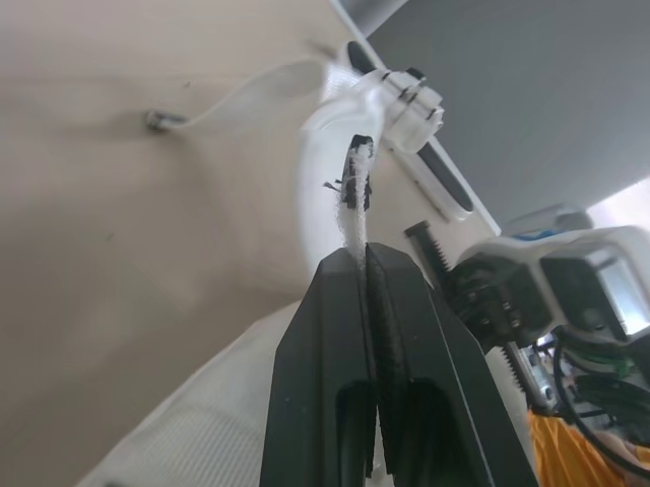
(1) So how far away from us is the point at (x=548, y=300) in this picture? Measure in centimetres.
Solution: Approximately 19.5 centimetres
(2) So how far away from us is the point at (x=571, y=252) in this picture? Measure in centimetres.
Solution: Approximately 18.2 centimetres
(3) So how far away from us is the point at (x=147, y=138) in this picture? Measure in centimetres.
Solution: Approximately 17.5 centimetres
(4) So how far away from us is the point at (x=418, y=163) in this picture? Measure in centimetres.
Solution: Approximately 46.3 centimetres
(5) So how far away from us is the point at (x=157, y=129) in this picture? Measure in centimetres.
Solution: Approximately 18.3 centimetres
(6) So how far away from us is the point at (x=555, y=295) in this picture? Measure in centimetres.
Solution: Approximately 19.2 centimetres
